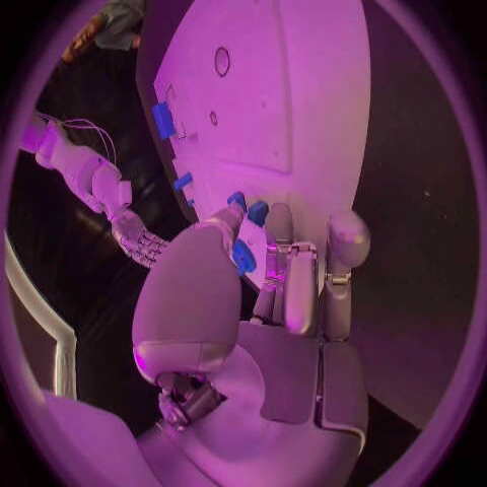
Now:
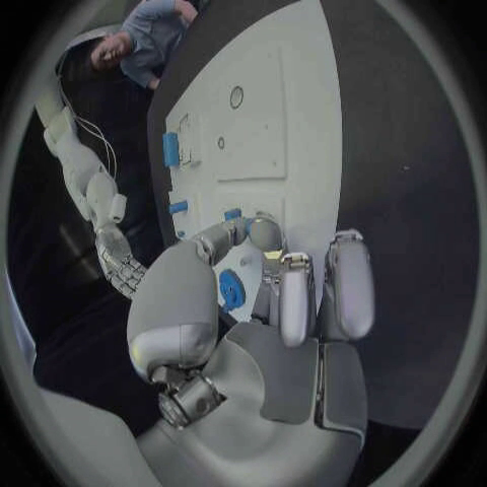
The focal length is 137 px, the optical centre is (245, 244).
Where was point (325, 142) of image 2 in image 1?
[342, 137]
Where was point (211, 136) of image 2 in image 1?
[201, 109]
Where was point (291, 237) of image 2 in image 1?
[297, 231]
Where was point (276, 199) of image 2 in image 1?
[280, 190]
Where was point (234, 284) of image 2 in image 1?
[244, 254]
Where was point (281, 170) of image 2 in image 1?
[284, 163]
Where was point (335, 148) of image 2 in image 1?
[355, 149]
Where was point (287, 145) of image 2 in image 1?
[292, 131]
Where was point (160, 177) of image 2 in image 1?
[162, 142]
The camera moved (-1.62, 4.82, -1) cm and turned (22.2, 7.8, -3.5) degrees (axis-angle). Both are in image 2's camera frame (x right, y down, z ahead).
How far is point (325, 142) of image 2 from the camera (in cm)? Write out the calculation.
Same point in image 1: (342, 137)
Lens distortion: too large to triangulate
Estimated depth ≈ 9.1 cm
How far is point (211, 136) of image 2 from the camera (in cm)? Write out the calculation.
Same point in image 1: (201, 109)
Lens distortion: too large to triangulate
Estimated depth ≈ 17.0 cm
